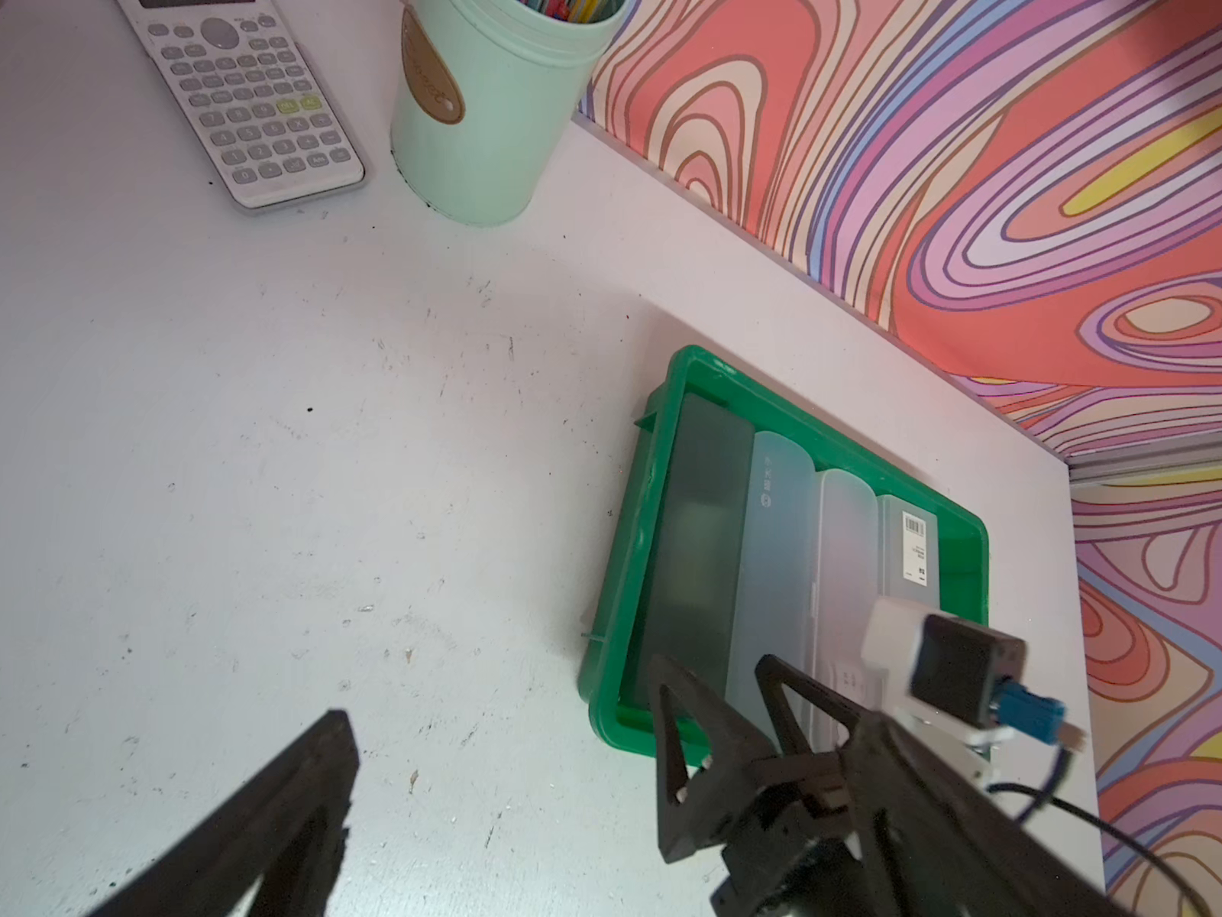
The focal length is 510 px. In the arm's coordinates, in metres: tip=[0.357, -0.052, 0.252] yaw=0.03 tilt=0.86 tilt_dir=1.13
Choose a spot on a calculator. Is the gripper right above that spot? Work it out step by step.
Calculator: at (228, 59)
Going straight down, the gripper lands at: (409, 650)
Offset right in the image ~ -0.135 m
Offset up in the image ~ 0.317 m
Image right, in the arm's axes = (cos(yaw), sin(yaw)) = (cos(0.03), sin(0.03)) = (1.000, 0.030)
Image up, in the arm's axes = (-sin(yaw), cos(yaw)) = (-0.030, 1.000)
Move = offset right * image right + offset up * image up = -0.135 * (1.000, 0.030) + 0.317 * (-0.030, 1.000) = (-0.145, 0.313) m
Target = tip + move = (0.357, -0.052) + (-0.145, 0.313) = (0.212, 0.261) m
Distance to move = sqrt((-0.145)**2 + 0.313**2) = 0.345 m
Lined up (within 0.02 m)? 0.345 >= 0.02, so no
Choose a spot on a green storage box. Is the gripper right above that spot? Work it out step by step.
Green storage box: at (702, 374)
Going straight down, the gripper lands at: (409, 650)
Offset right in the image ~ 0.178 m
Offset up in the image ~ 0.174 m
Image right, in the arm's axes = (cos(yaw), sin(yaw)) = (cos(0.03), sin(0.03)) = (1.000, 0.030)
Image up, in the arm's axes = (-sin(yaw), cos(yaw)) = (-0.030, 1.000)
Move = offset right * image right + offset up * image up = 0.178 * (1.000, 0.030) + 0.174 * (-0.030, 1.000) = (0.173, 0.179) m
Target = tip + move = (0.357, -0.052) + (0.173, 0.179) = (0.530, 0.127) m
Distance to move = sqrt(0.173**2 + 0.179**2) = 0.249 m
Lined up (within 0.02 m)? 0.249 >= 0.02, so no
